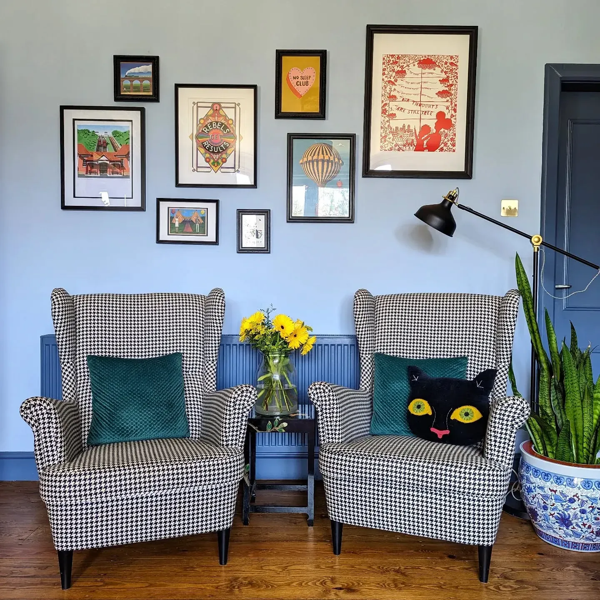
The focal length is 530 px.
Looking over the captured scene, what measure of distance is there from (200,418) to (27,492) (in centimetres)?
105

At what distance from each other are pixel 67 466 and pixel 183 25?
215cm

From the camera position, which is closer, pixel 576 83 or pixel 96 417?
pixel 96 417

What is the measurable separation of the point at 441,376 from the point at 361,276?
771 mm

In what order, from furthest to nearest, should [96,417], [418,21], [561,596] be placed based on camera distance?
[418,21] > [96,417] > [561,596]

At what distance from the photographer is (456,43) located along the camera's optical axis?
267cm

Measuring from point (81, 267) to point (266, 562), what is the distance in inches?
67.4

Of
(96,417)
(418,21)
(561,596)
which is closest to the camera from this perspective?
(561,596)

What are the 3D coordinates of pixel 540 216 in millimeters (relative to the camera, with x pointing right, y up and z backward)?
(1239, 432, -2730)

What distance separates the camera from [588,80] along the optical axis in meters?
2.68

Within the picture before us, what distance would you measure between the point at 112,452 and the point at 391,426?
108cm

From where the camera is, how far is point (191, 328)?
231 centimetres

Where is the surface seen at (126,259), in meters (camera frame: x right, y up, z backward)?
(-0.89, 0.21, -2.74)

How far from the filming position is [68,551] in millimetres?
1737

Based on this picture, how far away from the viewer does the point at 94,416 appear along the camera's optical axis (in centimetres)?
204

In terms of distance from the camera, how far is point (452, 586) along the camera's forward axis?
178 centimetres

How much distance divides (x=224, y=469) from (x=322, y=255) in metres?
1.28

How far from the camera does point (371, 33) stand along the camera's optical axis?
266 cm

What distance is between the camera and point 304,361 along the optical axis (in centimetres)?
271

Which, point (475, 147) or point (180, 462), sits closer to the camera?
point (180, 462)

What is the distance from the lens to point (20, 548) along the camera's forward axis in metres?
2.01

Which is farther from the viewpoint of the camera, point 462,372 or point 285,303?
point 285,303

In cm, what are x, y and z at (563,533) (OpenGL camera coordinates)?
(100, -89, -201)
